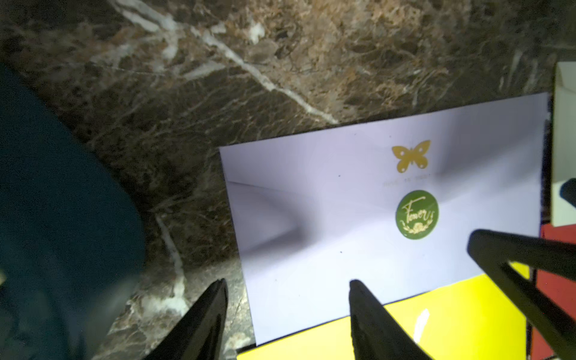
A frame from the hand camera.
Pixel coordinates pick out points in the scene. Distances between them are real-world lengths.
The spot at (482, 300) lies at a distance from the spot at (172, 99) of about 0.24m.
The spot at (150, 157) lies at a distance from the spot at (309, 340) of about 0.13m.
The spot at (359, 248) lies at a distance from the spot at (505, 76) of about 0.14m.
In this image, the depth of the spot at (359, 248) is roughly 0.13m.
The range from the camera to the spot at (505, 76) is 0.13m.
